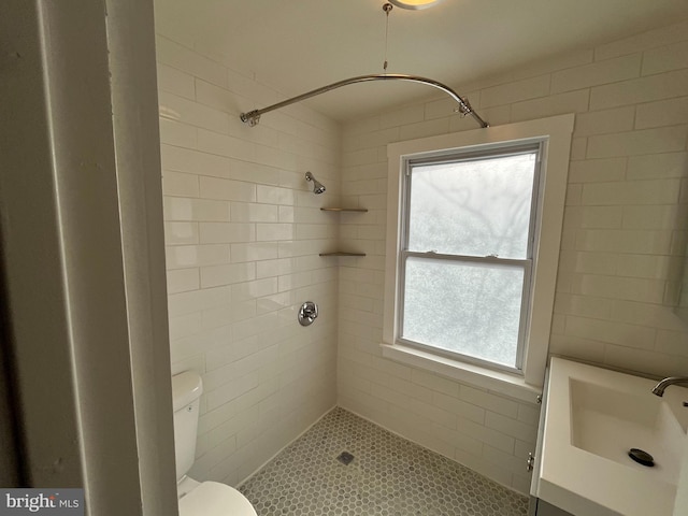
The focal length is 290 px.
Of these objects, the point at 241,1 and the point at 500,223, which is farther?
the point at 500,223

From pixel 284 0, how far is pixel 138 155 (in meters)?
1.18

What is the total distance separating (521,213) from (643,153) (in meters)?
0.52

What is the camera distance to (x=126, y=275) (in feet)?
0.94

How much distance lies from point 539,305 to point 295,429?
5.90 feet

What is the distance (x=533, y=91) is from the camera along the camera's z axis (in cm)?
148

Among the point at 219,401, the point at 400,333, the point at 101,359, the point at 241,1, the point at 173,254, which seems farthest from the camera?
the point at 400,333

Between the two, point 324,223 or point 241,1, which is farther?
point 324,223

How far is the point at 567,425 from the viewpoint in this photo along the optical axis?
1.00 m

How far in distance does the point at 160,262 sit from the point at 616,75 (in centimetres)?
192

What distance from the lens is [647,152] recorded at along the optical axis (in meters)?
1.25

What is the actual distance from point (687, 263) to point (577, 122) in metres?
0.77

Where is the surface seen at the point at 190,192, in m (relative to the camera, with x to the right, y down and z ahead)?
(-0.73, -0.31, 1.36)

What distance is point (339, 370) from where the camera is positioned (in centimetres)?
242

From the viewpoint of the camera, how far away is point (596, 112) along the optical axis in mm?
1342

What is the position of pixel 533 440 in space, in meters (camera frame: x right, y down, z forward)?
(1.07, 1.02, 1.60)

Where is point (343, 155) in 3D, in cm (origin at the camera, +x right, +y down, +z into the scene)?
(0, -80, 222)

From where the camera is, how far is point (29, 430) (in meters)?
0.23

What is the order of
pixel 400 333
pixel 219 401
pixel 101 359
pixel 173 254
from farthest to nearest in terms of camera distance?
1. pixel 400 333
2. pixel 219 401
3. pixel 173 254
4. pixel 101 359

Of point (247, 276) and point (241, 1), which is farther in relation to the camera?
point (247, 276)

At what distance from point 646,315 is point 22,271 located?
77.8 inches

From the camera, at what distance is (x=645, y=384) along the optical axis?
4.12 feet

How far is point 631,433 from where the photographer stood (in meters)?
1.15
